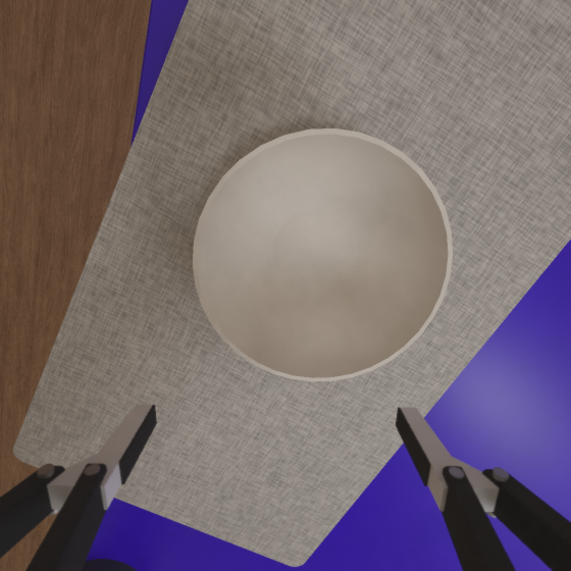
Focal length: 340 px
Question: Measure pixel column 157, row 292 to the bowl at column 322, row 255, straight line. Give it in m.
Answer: About 0.140 meters.

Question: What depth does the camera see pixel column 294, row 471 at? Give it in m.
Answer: About 0.337 meters.

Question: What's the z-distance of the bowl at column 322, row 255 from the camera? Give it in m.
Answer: About 0.266 meters.

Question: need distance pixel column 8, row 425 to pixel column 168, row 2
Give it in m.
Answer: About 1.746 meters.

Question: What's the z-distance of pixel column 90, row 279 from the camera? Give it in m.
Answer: About 0.276 meters.

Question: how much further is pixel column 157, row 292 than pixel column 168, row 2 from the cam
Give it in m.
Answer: About 0.059 meters.

